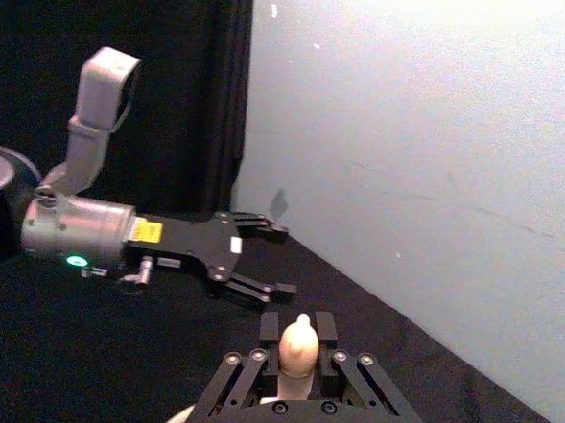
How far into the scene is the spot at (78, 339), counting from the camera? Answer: Around 0.39 m.
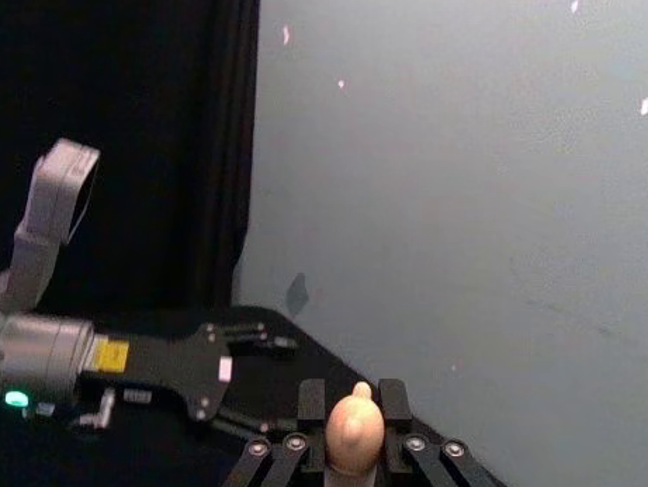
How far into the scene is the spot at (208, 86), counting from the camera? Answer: Around 0.97 m.
